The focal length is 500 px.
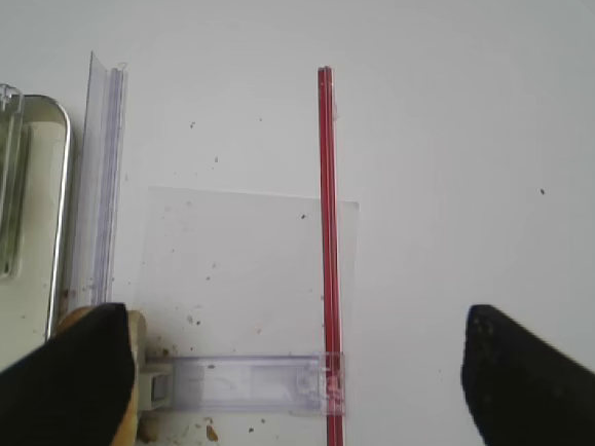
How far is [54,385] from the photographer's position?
8.7cm

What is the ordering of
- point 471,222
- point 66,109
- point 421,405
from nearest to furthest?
1. point 421,405
2. point 471,222
3. point 66,109

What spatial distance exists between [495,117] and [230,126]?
0.654 feet

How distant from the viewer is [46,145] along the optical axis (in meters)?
0.383

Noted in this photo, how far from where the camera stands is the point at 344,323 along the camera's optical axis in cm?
34.7

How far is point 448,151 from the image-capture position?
0.369 m

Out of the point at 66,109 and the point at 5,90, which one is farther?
the point at 66,109

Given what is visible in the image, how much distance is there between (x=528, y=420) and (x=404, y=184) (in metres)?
0.284

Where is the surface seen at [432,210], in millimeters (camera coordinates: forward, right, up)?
(361, 97, 9)

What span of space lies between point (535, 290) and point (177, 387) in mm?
251

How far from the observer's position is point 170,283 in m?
0.358

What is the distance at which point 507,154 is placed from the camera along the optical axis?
0.367 meters

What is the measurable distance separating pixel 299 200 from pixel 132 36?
0.633 ft

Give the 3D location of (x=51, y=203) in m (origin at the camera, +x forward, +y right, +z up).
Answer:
(0.373, -0.181, 0.014)

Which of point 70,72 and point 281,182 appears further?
point 70,72

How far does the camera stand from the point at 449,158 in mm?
368

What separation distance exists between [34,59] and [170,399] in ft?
0.931

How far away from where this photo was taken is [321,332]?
0.346m

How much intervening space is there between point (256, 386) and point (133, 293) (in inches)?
4.26

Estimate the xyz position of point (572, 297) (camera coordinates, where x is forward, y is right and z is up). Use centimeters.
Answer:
(34.4, 18.6, -5.0)

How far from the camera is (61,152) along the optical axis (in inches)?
15.01

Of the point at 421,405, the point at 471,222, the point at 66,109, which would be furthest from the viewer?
the point at 66,109

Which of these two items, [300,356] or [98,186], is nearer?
[300,356]
